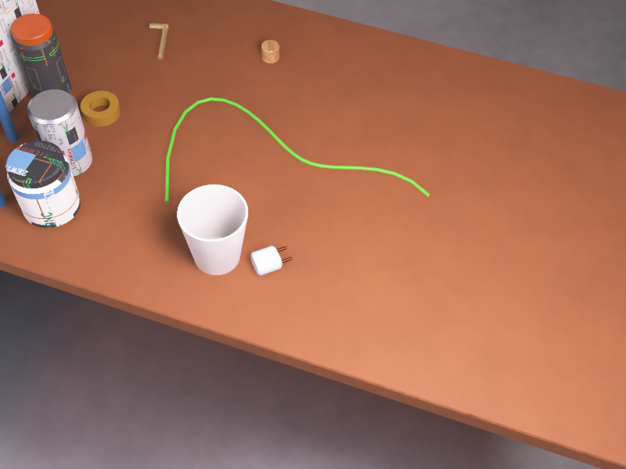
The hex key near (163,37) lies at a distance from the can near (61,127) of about 329 millimeters.
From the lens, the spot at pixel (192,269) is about 1051 millimeters away.
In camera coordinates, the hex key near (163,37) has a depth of 1298 millimeters.
